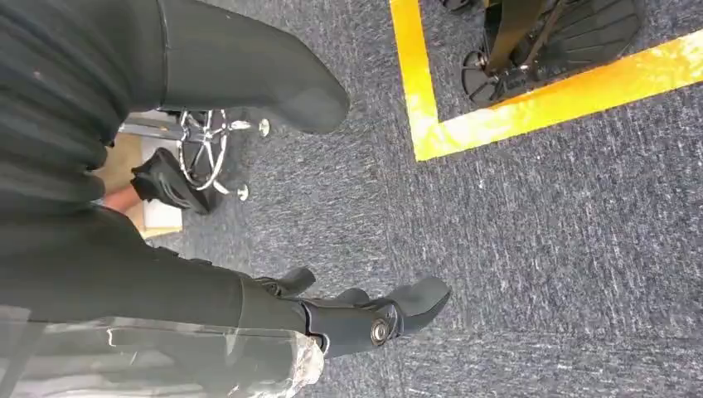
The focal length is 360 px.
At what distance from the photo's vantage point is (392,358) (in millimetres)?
727

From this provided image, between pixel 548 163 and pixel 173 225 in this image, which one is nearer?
pixel 548 163

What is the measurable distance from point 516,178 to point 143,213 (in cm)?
113.8

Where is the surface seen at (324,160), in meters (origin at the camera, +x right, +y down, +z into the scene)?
(-0.060, -0.091, 0.795)

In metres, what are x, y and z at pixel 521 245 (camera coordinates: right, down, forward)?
(0.269, 0.069, 0.565)

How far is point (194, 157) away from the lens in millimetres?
1051

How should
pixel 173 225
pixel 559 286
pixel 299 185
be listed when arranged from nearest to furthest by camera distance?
pixel 559 286 < pixel 299 185 < pixel 173 225

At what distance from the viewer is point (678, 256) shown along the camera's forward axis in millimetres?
451

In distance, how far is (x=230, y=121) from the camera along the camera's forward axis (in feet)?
3.210

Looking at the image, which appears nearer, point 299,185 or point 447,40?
point 447,40

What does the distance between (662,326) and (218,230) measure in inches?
39.18

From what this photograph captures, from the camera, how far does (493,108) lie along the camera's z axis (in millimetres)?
578

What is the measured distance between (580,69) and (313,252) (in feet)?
2.012

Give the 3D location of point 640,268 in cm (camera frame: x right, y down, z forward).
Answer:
(38.6, 8.9, 47.4)

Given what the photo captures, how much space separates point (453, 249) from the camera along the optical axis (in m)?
0.635

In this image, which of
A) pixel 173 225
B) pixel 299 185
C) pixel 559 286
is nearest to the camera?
pixel 559 286

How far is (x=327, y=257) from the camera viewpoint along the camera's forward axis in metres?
0.814

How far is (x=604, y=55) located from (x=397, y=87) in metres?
0.323

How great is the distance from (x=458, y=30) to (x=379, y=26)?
164 mm

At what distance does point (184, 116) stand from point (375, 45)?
0.636 m

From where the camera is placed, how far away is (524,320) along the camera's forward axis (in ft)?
1.867

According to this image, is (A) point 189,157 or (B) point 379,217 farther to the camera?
(A) point 189,157

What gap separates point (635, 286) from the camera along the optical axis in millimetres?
479
